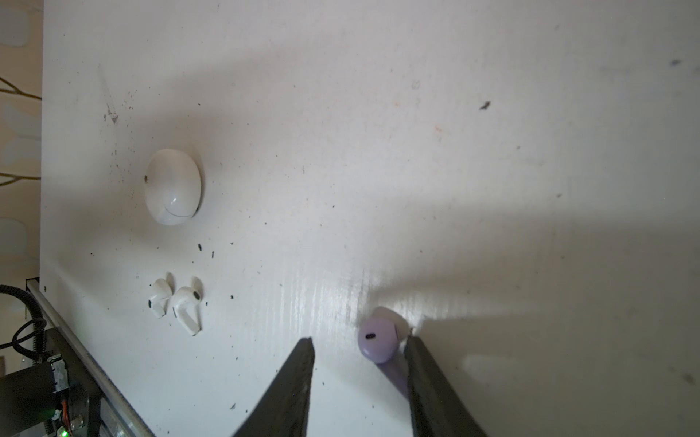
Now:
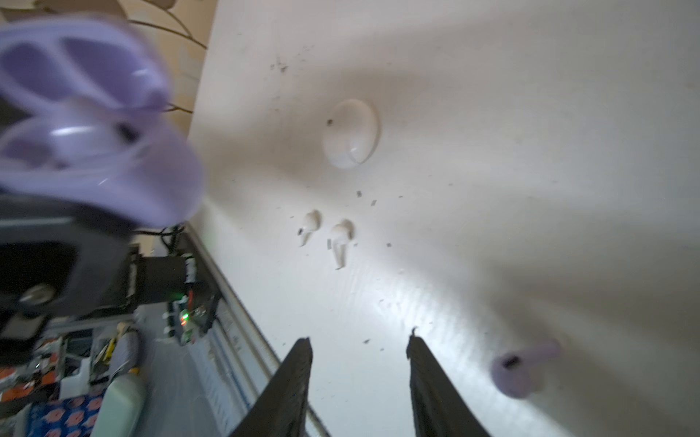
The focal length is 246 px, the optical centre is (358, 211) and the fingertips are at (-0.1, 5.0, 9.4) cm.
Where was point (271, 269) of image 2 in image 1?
[142, 349]
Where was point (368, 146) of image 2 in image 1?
[194, 195]
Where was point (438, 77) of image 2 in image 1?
[238, 114]
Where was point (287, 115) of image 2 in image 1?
[127, 171]
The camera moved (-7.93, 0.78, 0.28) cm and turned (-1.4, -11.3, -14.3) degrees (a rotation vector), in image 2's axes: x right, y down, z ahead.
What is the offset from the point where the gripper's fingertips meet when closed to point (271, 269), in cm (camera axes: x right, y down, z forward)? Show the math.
Match in image 1: (142, 349)
Lens distortion: small
Corrected for the turn = (142, 349) rotated by (1.4, 11.3, 14.3) degrees = (196, 279)
Parallax in x = 196 − 271 = -75 px
Pixels from centre = 196 − 358 = -162 px
Depth = (focal length × move right − pixels from centre × move ahead) ÷ parallax = (246 × (-7.93) − (-162) × 0.28) ÷ (-75) = (-1950.78 − (-45.36)) ÷ (-75) = -1905.42 ÷ (-75) = 25.4 cm
Right of the camera ≈ -9.0 cm
Down from the camera ≈ 5.6 cm
From the fingertips = (right, down, depth) − fingertips = (-9.0, 5.6, 25.4) − (-0.1, 5.0, 9.4) = (-8.9, 0.6, 16.0) cm
Is that point where the fingertips would close? no
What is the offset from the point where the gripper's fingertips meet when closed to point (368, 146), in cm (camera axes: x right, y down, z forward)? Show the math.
Match in image 1: (194, 195)
Lens distortion: small
Corrected for the turn = (194, 195) rotated by (1.4, 11.3, 14.3) degrees = (264, 160)
Parallax in x = 264 − 368 = -104 px
Pixels from centre = 264 − 358 = -94 px
Depth = (focal length × move right − pixels from centre × move ahead) ÷ parallax = (246 × (-7.93) − (-94) × 0.28) ÷ (-104) = (-1950.78 − (-26.32)) ÷ (-104) = -1924.46 ÷ (-104) = 18.5 cm
Right of the camera ≈ 0.8 cm
Down from the camera ≈ -4.6 cm
From the fingertips = (right, down, depth) − fingertips = (0.8, -4.6, 18.5) − (-0.1, 5.0, 9.4) = (0.9, -9.6, 9.1) cm
Is that point where the fingertips would close? no
